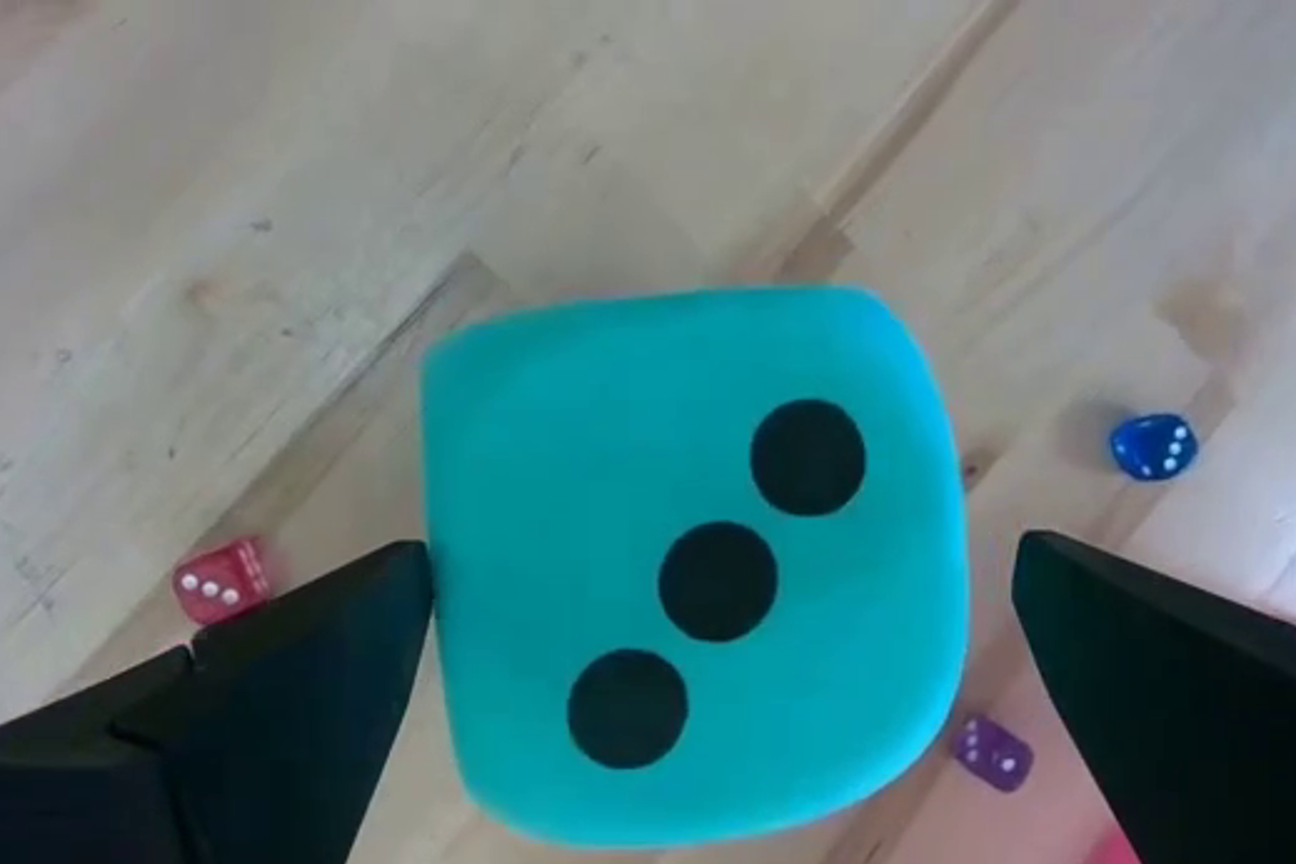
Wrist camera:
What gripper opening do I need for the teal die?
74 mm
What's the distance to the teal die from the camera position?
112 mm
